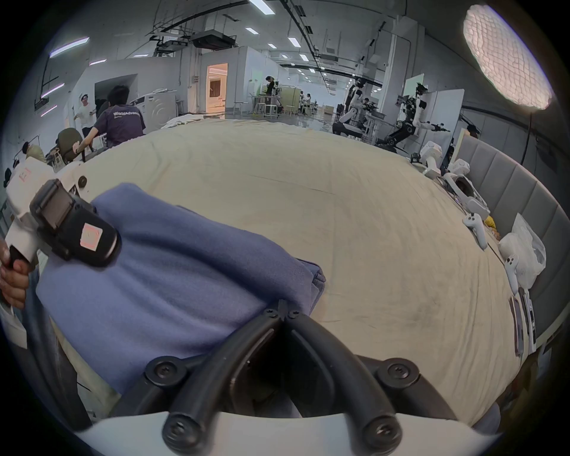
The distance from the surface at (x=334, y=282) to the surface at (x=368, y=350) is 7.2 cm.
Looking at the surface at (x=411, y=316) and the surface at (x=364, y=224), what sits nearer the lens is the surface at (x=411, y=316).
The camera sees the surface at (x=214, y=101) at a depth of 525.4 cm.
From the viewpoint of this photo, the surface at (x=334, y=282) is 15.2 cm away.
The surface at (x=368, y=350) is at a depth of 10.4 cm.
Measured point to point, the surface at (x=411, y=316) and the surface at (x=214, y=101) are 798.3 cm apart.
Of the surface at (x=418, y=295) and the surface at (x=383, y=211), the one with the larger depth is the surface at (x=383, y=211).
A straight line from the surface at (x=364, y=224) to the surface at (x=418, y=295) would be 12.2 cm long.
